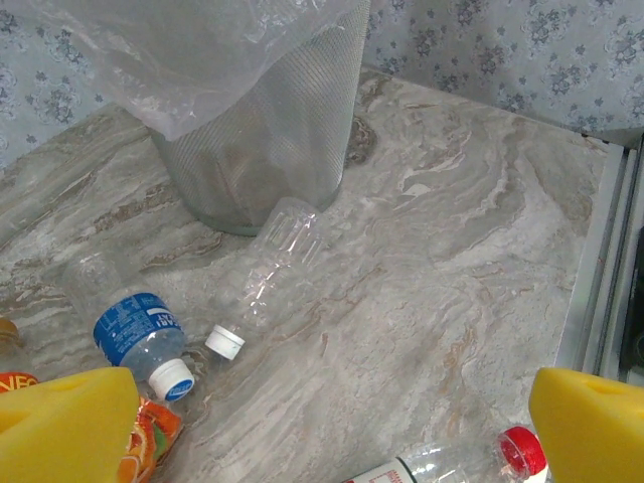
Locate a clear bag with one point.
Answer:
(201, 60)

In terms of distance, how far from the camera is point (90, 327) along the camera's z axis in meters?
0.348

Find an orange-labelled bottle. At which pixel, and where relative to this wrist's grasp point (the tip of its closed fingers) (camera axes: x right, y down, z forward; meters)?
[16, 380], offset (-0.250, 0.076, 0.220)

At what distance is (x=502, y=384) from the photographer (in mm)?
355

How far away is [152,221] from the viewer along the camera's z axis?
1.552 ft

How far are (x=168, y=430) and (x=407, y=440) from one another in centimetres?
19.1

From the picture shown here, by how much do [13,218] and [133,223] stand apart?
15.0 centimetres

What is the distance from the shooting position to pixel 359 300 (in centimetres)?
40.7

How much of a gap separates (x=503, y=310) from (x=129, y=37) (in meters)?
0.393

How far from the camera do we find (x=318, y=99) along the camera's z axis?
34.9 centimetres

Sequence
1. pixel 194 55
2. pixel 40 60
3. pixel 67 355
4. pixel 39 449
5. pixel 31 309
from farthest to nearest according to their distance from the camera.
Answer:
1. pixel 40 60
2. pixel 31 309
3. pixel 67 355
4. pixel 194 55
5. pixel 39 449

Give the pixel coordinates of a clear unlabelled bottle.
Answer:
(280, 257)

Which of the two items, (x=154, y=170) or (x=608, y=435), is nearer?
(x=608, y=435)

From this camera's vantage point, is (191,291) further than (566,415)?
Yes

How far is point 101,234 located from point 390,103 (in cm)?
45.2

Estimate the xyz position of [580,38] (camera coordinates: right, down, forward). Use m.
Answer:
(0.362, -0.291, 0.558)

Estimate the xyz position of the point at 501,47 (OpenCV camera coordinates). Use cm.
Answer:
(27.7, -30.8, 62.0)

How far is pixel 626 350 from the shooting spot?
1.224ft

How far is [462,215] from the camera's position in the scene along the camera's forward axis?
47.8 cm

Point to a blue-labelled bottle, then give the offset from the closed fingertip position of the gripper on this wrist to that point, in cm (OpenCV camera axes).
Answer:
(136, 332), offset (-15.6, 3.8, 22.6)

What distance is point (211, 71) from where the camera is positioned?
27.3 centimetres

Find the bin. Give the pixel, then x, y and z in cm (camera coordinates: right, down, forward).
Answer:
(262, 151), at (-6.1, -8.5, 36.9)
